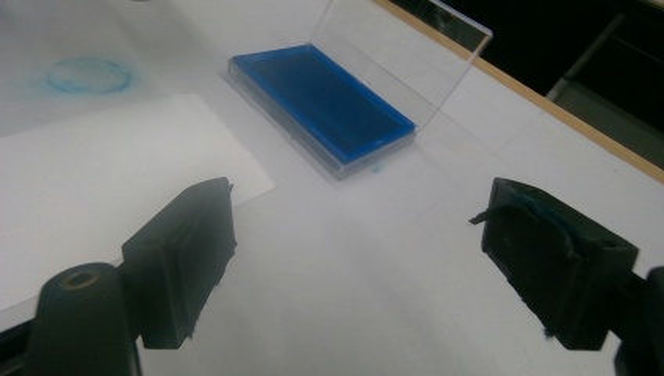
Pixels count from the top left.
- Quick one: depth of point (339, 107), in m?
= 0.262
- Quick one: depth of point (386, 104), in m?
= 0.278
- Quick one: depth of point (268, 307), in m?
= 0.160
